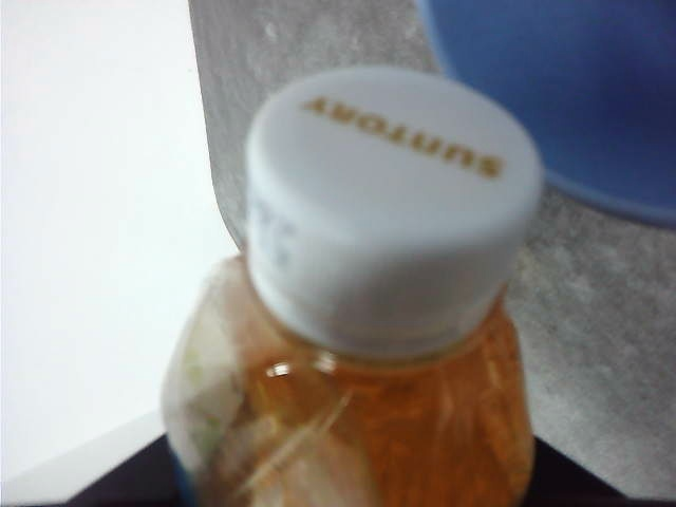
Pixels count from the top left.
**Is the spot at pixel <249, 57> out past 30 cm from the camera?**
yep

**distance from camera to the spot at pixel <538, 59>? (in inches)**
Estimated at 3.3 in.

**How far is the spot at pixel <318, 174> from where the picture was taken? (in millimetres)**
Approximately 178 mm.

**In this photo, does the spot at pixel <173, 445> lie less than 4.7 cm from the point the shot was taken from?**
nope

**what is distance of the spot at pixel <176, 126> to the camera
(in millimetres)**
Its depth is about 656 mm.

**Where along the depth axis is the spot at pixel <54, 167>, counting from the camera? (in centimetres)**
Around 60.1 cm.

